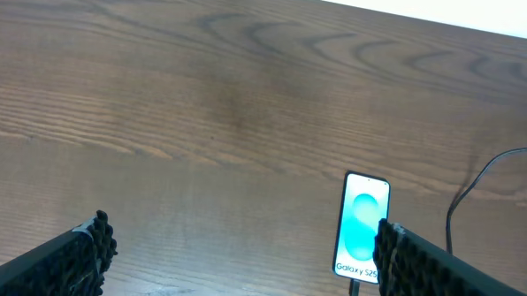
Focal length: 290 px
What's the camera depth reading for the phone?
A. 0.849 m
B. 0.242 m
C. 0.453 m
C
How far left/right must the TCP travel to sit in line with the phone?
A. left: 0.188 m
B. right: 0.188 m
B
